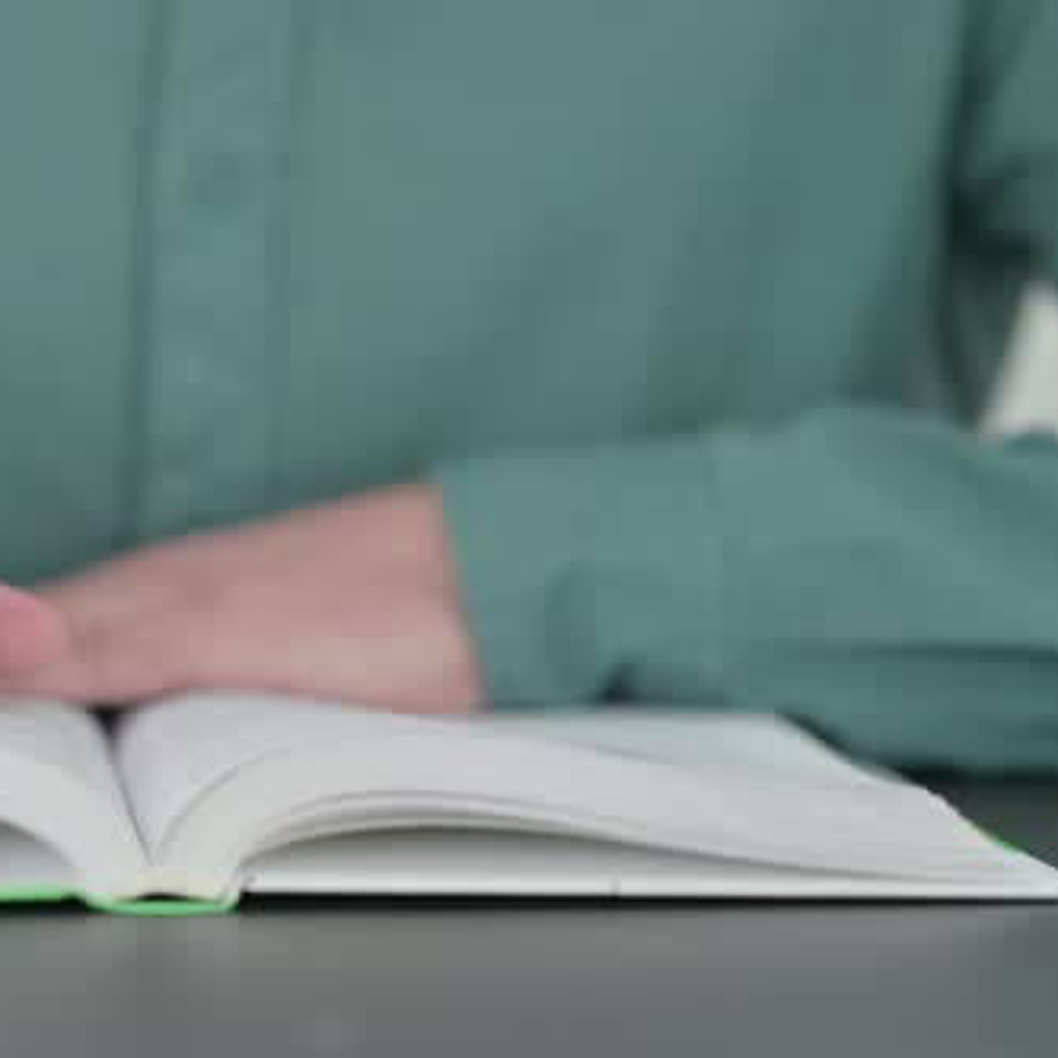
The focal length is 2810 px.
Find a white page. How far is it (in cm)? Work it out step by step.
Position in the image: (524, 785)
Edge pixels: (122, 766), (1014, 862)
Apparent size = sqrt((1014 - 122)^2 + (862 - 766)^2) = 897 px
Real size: about 16.0 cm
Depth = focal length * real size / apparent size = 2810 * 16.0 / 897 = 50.1 cm
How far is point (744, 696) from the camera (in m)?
0.625
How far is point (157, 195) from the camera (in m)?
0.714
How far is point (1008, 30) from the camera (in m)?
0.725
